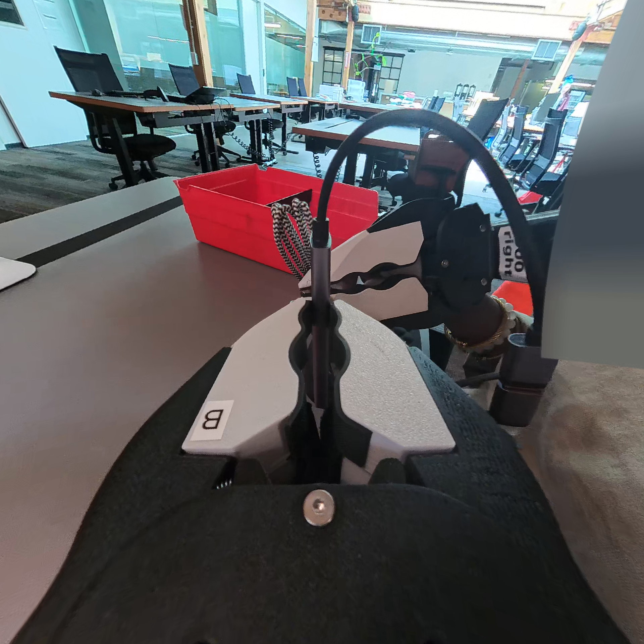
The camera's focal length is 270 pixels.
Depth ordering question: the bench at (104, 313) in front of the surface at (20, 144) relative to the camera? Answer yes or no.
Yes.
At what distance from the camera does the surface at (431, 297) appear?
Approximately 19.6 centimetres.
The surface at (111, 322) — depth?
Approximately 32.4 centimetres.
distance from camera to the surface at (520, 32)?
Approximately 474.7 centimetres.
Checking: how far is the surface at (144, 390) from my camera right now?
Approximately 25.8 centimetres.
